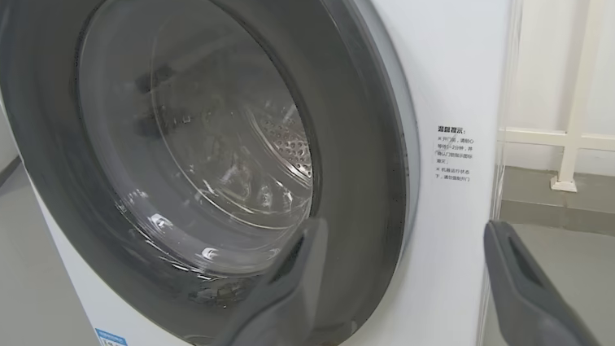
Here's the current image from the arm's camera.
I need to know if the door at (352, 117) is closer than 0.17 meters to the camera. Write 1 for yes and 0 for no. 0
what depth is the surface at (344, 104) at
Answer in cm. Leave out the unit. 27.6
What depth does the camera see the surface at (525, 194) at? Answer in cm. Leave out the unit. 97.3
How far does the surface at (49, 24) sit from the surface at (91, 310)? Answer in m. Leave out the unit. 0.421
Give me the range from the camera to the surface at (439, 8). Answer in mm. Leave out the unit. 262
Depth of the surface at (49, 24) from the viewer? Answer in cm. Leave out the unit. 43.3
